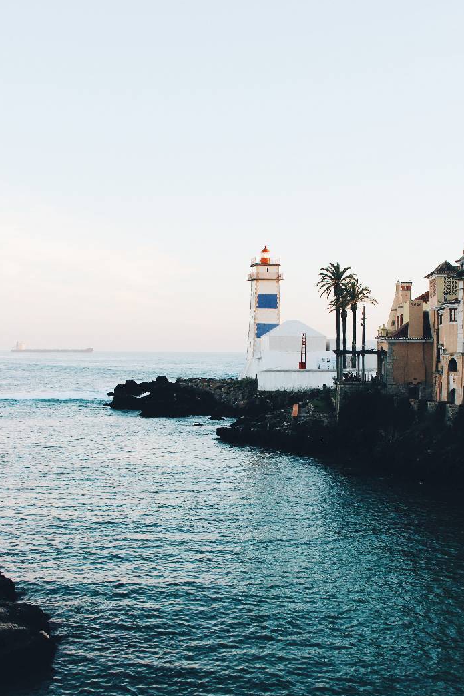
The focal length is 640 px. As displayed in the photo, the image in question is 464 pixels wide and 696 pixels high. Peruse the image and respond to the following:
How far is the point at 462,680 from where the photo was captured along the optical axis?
21411 mm

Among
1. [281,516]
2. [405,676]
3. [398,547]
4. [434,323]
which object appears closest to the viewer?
[405,676]

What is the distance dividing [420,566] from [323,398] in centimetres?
4774

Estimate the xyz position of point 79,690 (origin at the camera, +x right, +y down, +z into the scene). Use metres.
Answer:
(-5.10, 11.43, 20.89)

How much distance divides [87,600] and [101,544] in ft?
23.7

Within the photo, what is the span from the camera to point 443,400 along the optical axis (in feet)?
195

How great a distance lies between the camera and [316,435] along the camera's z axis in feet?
218

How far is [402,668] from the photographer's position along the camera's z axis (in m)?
22.1

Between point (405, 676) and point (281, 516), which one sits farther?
point (281, 516)

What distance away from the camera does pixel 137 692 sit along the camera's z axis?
68.3ft

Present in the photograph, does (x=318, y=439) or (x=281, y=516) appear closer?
(x=281, y=516)

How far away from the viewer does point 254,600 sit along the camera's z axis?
27725mm

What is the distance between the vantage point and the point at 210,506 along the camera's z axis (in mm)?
43386

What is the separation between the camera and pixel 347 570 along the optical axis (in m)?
31.4

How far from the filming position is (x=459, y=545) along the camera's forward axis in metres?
34.6

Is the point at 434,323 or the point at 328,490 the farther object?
the point at 434,323

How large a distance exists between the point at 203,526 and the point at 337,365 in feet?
131

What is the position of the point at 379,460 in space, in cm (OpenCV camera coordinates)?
(1343, 1029, 5730)

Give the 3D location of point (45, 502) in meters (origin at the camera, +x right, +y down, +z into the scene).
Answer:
(-12.78, 10.62, 43.62)

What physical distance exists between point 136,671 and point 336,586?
36.1ft

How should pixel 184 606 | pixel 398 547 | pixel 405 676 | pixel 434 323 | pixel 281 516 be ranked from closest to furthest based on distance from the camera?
1. pixel 405 676
2. pixel 184 606
3. pixel 398 547
4. pixel 281 516
5. pixel 434 323

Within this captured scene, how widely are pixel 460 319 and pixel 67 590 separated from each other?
4031 cm

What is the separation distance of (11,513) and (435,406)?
37005 mm
